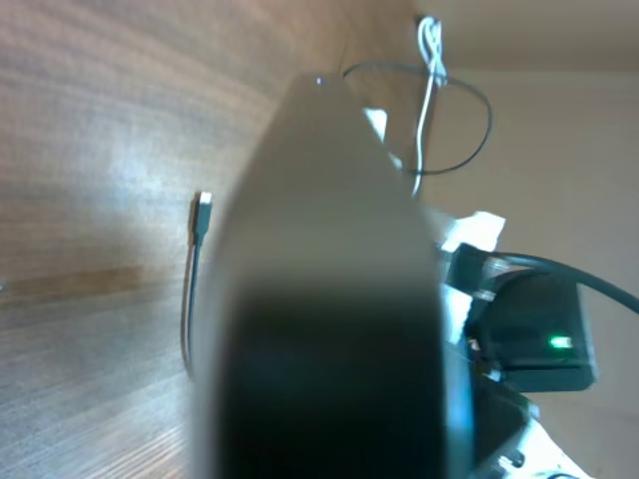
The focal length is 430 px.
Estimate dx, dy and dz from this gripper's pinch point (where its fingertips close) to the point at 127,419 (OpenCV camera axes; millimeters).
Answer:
(-132, 91, 201)

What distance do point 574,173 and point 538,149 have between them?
0.261ft

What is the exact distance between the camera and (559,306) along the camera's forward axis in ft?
0.784

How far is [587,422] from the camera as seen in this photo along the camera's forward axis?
2.750 feet

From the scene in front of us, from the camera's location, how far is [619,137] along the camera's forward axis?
2.588ft

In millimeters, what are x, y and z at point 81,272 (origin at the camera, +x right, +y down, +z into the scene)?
(-137, 19, 247)

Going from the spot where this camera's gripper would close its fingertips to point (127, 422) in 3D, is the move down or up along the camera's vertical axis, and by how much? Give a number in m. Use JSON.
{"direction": "down", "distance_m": 0.093}

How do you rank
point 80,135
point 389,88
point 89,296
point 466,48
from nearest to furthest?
point 80,135 < point 89,296 < point 389,88 < point 466,48

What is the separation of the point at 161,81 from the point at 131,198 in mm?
78

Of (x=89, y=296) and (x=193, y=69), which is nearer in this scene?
(x=89, y=296)

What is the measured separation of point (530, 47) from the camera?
30.06 inches

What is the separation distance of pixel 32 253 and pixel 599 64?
2.990 feet

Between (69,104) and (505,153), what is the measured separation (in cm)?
82.0

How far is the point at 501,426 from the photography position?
7.03 inches

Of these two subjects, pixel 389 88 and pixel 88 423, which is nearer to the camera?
pixel 88 423

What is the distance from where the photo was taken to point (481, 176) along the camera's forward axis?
2.899ft

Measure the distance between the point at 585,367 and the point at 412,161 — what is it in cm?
63.1

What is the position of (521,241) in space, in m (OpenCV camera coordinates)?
(0.402, 0.004, 0.861)

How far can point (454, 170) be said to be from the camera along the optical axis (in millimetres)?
904

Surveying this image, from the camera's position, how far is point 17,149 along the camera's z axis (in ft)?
0.677

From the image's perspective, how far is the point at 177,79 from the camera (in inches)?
11.31

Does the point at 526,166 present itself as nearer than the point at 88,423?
No

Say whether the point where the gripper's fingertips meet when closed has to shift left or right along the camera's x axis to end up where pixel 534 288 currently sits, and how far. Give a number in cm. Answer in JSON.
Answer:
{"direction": "right", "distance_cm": 12.2}

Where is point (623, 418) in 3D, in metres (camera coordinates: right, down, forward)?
(0.579, 0.341, 0.814)

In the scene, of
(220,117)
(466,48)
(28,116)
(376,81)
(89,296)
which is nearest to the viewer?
(28,116)

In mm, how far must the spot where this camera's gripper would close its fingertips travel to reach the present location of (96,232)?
206

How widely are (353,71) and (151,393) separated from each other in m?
0.422
